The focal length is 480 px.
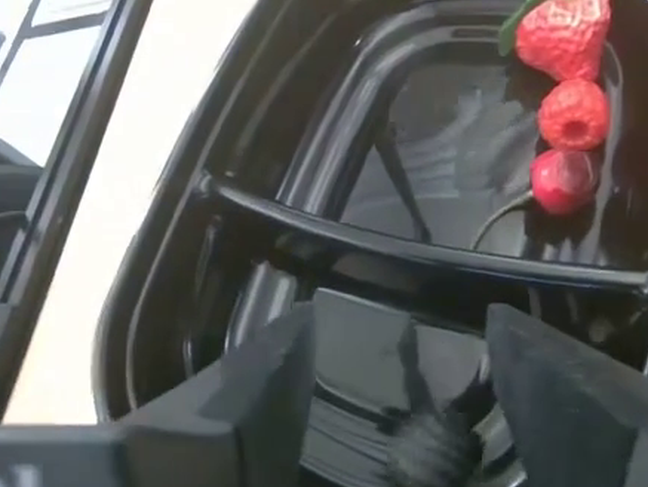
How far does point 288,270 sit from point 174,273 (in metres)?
0.043

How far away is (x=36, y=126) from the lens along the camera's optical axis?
5.379ft

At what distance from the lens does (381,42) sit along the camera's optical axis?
0.204m

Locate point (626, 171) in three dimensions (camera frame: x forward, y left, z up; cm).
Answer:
(14.7, -9.8, 2.3)

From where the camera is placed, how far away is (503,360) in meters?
0.092

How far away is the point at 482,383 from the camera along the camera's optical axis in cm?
14.2

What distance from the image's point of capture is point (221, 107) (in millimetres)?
170

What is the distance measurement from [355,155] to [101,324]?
110 mm

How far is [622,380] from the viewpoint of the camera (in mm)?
64

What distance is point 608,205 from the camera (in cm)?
14.9

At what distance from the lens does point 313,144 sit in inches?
7.73

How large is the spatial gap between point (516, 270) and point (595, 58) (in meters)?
0.098

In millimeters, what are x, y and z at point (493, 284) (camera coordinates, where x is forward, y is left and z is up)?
(124, -45, -11)

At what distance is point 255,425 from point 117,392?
86mm

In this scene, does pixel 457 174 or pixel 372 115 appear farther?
pixel 372 115

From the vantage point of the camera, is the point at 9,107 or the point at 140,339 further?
the point at 9,107

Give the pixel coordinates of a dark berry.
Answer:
(430, 449)

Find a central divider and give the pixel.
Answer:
(423, 250)

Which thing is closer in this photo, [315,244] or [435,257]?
[435,257]
